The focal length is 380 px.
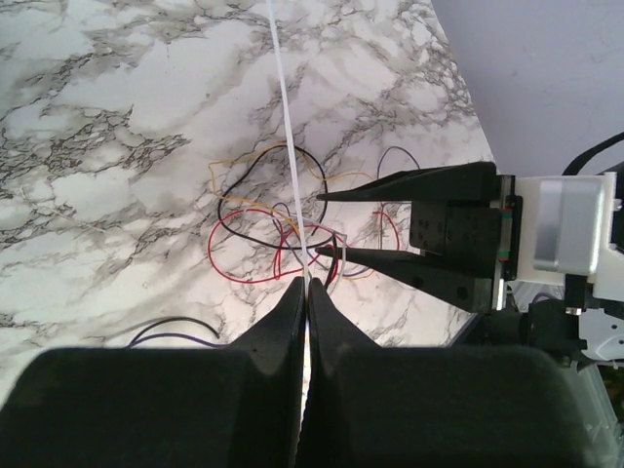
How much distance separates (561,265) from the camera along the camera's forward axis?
0.176 m

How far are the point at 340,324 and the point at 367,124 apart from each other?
0.474 meters

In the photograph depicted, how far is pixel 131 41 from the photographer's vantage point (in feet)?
1.160

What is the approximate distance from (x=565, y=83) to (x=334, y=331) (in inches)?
30.88

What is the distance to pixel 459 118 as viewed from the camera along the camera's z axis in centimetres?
67.5

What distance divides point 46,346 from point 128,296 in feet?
0.214

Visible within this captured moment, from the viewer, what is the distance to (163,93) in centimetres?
36.4

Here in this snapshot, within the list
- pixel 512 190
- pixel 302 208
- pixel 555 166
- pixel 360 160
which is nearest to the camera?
pixel 512 190

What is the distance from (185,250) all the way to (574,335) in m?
0.482

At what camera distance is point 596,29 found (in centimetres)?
61.0

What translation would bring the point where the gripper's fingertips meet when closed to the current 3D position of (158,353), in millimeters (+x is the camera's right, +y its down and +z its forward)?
(-7, -7, -116)

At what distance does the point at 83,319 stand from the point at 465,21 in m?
0.800

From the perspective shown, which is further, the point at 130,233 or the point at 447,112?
the point at 447,112

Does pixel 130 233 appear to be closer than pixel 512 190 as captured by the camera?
No

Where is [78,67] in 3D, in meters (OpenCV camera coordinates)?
(-0.200, -0.143, 0.323)

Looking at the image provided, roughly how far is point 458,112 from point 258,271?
1.632 feet

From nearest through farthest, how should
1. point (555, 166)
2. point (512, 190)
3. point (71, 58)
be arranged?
point (512, 190)
point (71, 58)
point (555, 166)

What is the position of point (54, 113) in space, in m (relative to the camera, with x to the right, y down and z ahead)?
(-0.209, -0.099, 0.307)

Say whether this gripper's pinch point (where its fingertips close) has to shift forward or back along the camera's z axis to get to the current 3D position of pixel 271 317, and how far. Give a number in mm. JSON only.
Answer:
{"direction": "back", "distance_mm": 48}

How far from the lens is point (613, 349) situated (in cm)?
45.8

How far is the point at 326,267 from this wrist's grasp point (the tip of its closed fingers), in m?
0.297

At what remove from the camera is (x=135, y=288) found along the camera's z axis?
0.322m

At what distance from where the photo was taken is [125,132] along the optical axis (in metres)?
0.338

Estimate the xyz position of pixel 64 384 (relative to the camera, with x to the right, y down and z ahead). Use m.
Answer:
(-0.021, 0.012, 0.032)

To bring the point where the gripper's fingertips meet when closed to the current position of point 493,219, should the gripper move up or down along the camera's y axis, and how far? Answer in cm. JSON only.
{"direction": "up", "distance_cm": 2.7}

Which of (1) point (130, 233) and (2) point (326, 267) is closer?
(1) point (130, 233)

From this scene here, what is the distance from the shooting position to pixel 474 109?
0.789 m
